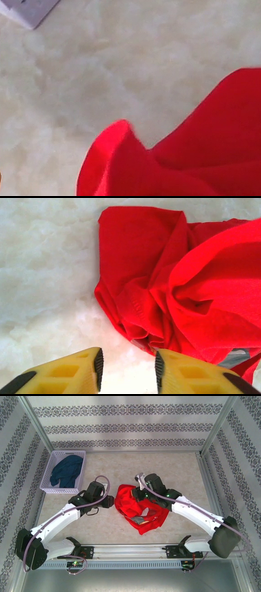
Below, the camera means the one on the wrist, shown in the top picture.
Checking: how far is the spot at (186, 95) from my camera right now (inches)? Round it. About 13 inches.
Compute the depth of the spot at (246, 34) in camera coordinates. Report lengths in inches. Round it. Close to 14 inches.
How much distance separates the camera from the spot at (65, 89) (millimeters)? It's about 400 millimeters away.
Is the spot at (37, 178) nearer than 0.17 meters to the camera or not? no
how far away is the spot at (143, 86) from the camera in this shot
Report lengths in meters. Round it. 0.36 meters.
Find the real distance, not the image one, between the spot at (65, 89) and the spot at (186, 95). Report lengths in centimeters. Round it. Around 14 centimeters, point to point.
